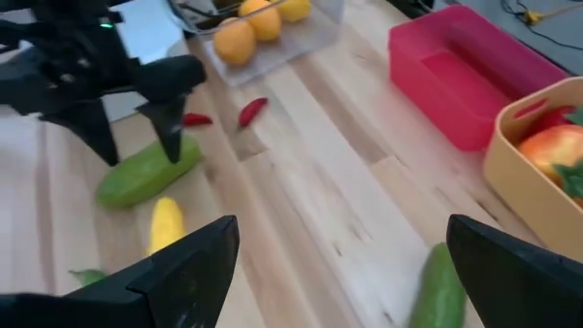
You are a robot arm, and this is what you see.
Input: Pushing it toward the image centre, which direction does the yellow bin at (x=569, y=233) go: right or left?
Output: left
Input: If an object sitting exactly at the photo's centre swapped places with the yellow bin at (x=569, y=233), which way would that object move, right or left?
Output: right
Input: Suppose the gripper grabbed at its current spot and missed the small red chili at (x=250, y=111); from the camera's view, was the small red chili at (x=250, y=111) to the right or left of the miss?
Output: left
